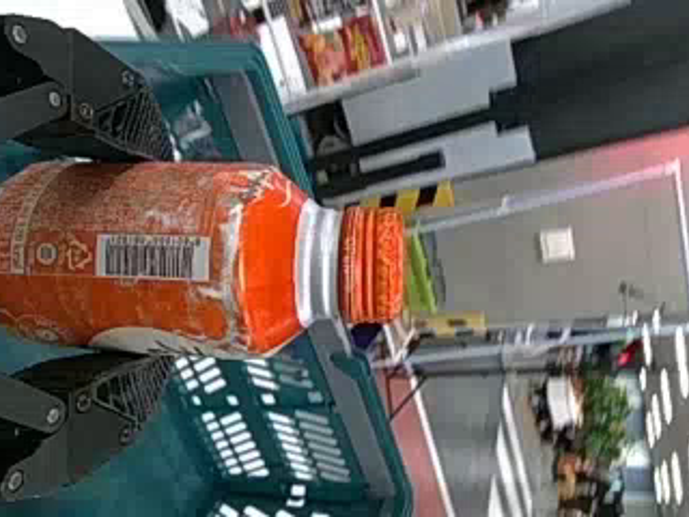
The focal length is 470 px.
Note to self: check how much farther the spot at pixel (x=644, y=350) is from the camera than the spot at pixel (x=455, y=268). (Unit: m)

about 3.09 metres

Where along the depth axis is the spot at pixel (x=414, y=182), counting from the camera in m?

about 2.10 metres

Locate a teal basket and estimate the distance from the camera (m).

(x=257, y=106), 0.34 metres

